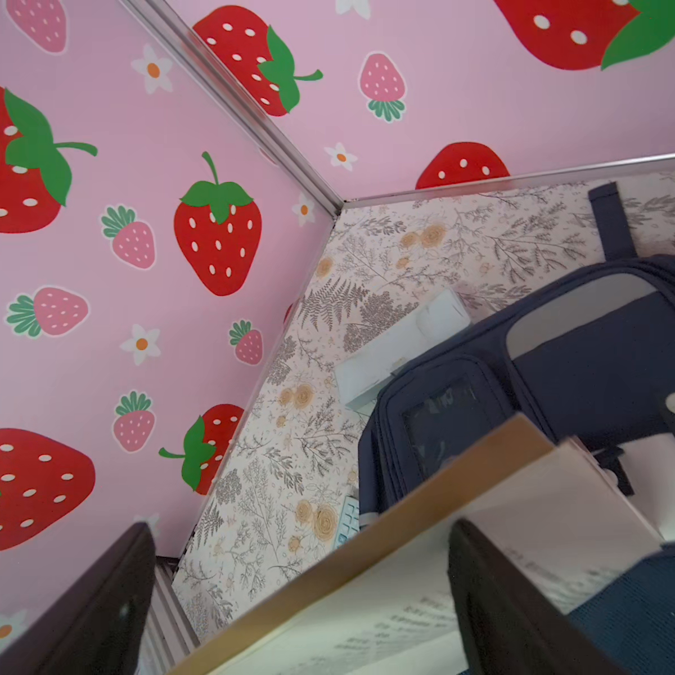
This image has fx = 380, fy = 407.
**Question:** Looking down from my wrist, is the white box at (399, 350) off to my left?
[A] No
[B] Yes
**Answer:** A

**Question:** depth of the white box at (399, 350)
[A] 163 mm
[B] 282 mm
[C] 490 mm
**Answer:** C

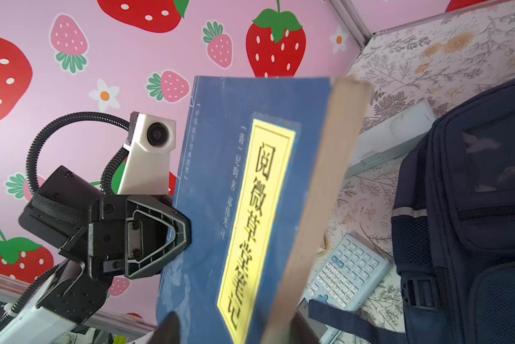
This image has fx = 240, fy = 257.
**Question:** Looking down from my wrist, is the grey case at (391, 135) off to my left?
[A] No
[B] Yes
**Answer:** A

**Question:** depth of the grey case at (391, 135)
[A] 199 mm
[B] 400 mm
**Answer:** B

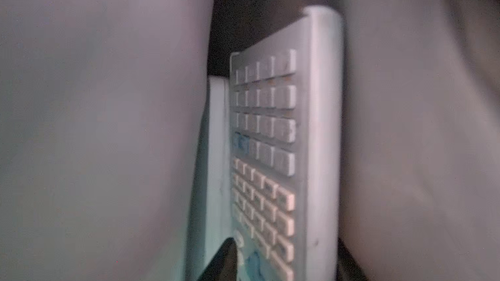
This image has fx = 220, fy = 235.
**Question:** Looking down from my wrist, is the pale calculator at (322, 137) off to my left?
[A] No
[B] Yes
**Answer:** A

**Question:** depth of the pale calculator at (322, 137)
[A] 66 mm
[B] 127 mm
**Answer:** A

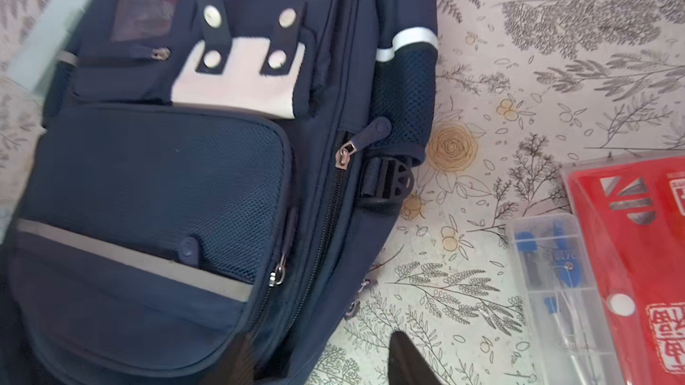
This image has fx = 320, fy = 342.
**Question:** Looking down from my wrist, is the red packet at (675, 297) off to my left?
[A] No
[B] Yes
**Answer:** A

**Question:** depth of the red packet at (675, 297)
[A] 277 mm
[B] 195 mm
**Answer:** B

